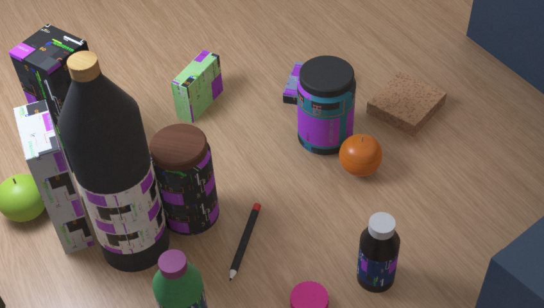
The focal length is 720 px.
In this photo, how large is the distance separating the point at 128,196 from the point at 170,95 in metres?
0.355

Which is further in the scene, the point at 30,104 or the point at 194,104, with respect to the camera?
the point at 194,104

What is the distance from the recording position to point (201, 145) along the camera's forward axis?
0.867 m

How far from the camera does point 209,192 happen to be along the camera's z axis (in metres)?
0.909

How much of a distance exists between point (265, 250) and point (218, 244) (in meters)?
0.062

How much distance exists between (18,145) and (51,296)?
11.11 inches

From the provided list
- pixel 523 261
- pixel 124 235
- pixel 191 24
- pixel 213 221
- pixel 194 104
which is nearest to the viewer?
pixel 523 261

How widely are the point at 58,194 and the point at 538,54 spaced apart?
71.9cm

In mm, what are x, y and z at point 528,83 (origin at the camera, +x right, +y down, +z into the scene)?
(403, -111, 1131)

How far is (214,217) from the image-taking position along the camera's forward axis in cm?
95.1

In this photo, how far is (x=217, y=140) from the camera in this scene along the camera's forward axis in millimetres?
1071

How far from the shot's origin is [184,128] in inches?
34.96

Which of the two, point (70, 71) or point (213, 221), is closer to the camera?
point (70, 71)

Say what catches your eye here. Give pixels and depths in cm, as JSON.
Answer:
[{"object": "jar", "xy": [185, 178], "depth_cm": 86.4}, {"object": "bottle", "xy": [378, 253], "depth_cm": 82.6}, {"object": "pen", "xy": [244, 240], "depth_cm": 93.2}]

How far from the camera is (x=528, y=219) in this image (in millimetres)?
951

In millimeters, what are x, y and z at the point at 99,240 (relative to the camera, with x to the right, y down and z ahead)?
(-213, 108, 893)

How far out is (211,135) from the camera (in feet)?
3.538

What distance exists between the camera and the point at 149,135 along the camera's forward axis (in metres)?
1.082
